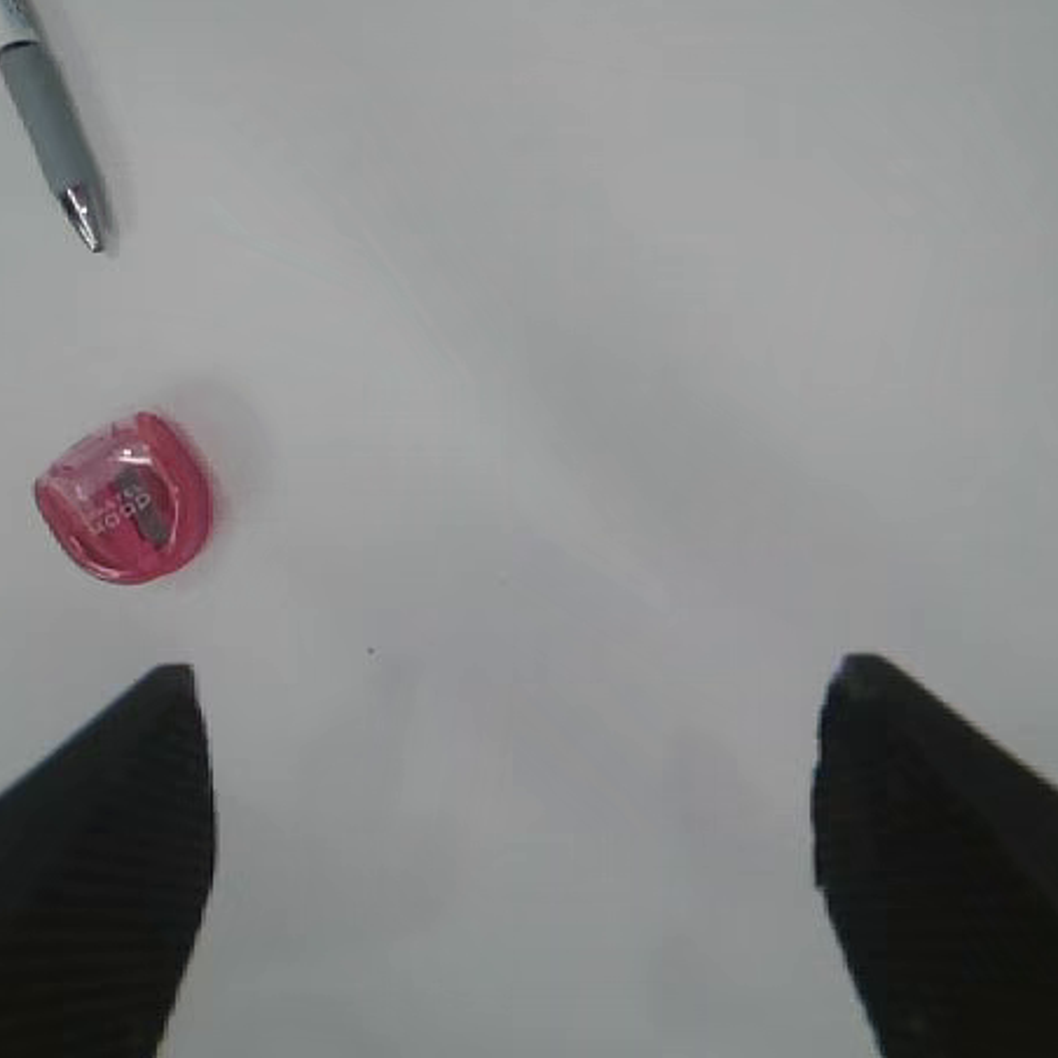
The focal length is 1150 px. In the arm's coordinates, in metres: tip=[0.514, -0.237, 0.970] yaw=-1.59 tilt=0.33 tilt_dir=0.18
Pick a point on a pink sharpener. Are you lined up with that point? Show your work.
Pink sharpener: pixel (127, 499)
Where the gripper would land: (541, 480)
Offset right in the image ≈ -0.104 m
Offset up in the image ≈ -0.003 m
Image right, in the arm's axes = (cos(yaw), sin(yaw)) = (cos(-1.59), sin(-1.59)) = (-0.019, -1.000)
Image up, in the arm's axes = (-sin(yaw), cos(yaw)) = (1.000, -0.019)
Move = offset right × image right + offset up × image up = -0.104 × (-0.019, -1.000) + (-0.003) × (1.000, -0.019) = (-0.001, 0.104) m
Target = tip + move = (0.514, -0.237) + (-0.001, 0.104) = (0.513, -0.133) m
Length of the move = √((-0.001)² + 0.104²) = 0.104 m
Lined up (within 0.02 m)? 0.104 ≥ 0.02, so no
